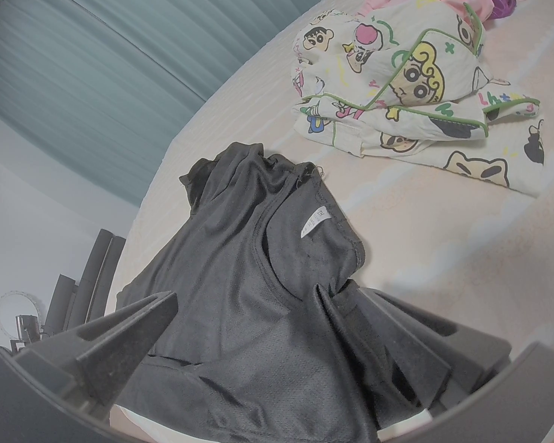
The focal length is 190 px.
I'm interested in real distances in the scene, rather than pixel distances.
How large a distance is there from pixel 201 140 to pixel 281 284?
1.956 feet

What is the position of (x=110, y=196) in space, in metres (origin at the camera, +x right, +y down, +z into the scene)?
(-2.061, -0.253, 1.899)

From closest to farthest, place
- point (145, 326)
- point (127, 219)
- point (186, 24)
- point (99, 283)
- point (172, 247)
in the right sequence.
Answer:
point (145, 326)
point (172, 247)
point (186, 24)
point (99, 283)
point (127, 219)

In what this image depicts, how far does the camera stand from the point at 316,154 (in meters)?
0.213

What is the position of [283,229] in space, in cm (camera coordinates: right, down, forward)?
(0.6, 0.8, 19.2)

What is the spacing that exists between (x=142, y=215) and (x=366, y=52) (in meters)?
0.906

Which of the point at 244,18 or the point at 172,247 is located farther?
the point at 244,18

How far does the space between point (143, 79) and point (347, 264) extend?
5.917ft

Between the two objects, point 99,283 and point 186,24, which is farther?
point 99,283

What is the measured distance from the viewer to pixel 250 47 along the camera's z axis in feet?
3.383

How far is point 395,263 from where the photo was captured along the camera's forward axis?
0.399 feet

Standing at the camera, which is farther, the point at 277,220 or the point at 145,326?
the point at 277,220

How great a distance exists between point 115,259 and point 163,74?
1815 millimetres

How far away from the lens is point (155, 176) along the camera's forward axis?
3.134ft

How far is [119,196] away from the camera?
199.1 cm

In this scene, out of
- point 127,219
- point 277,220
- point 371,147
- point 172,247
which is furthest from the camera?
point 127,219

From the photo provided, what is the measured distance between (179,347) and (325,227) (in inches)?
8.56

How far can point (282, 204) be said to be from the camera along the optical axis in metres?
0.210

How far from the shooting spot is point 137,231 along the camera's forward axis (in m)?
0.663

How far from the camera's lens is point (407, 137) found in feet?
0.393

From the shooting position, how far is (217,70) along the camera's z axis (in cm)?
112.6

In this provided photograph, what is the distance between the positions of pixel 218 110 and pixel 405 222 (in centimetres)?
74.1

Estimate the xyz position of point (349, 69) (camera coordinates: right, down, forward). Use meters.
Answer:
(0.075, -0.146, 0.151)
